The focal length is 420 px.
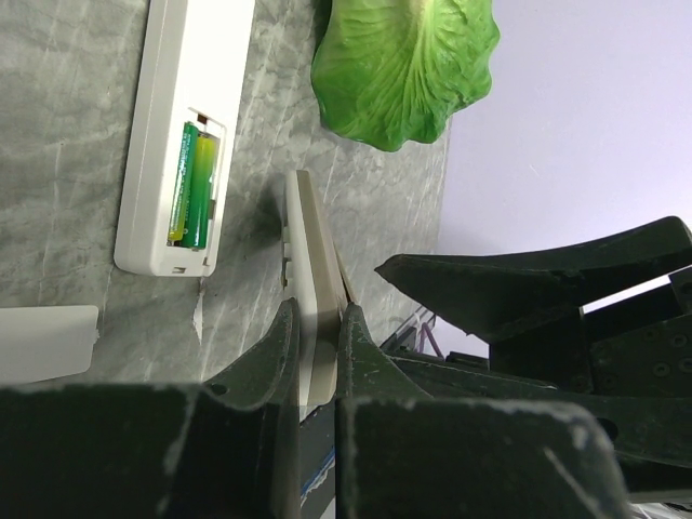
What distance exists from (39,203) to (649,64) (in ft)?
2.61

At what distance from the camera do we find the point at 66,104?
13.1 cm

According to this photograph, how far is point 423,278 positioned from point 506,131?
623 mm

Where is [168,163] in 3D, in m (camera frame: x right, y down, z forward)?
(-0.061, -0.034, 0.145)

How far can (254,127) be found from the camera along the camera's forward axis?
22.0 cm

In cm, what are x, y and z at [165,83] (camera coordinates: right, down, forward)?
(-6.2, -6.1, 14.5)

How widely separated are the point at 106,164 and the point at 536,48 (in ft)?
2.42

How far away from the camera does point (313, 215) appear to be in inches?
7.55

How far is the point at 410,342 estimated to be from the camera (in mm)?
616

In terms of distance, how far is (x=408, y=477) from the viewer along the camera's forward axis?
3.1cm

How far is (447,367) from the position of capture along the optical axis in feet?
0.49

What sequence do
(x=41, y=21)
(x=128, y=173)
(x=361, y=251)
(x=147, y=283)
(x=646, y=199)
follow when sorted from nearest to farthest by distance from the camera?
(x=41, y=21) → (x=128, y=173) → (x=147, y=283) → (x=361, y=251) → (x=646, y=199)

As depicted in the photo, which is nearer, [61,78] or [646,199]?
[61,78]

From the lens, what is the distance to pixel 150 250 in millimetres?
144

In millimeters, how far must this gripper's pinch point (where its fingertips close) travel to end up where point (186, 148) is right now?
78

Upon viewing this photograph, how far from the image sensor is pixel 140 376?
0.572 ft

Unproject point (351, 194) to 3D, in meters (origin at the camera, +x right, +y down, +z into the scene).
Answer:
(0.006, -0.057, 0.353)

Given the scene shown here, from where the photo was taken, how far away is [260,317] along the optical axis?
252 millimetres

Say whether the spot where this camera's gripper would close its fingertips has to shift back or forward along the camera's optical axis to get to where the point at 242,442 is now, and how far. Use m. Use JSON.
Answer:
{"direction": "back", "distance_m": 0.105}

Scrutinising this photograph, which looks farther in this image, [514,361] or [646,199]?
[646,199]

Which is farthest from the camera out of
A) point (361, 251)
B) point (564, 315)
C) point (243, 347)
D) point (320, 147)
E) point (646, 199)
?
point (646, 199)

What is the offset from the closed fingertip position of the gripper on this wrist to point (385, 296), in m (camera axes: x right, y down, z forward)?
(0.053, 0.022, 0.344)

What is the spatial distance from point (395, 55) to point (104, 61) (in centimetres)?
16.2

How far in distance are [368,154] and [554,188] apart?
1.523ft

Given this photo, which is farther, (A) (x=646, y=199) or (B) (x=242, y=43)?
(A) (x=646, y=199)

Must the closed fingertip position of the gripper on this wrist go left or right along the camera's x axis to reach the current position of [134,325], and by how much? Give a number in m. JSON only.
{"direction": "left", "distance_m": 0.078}
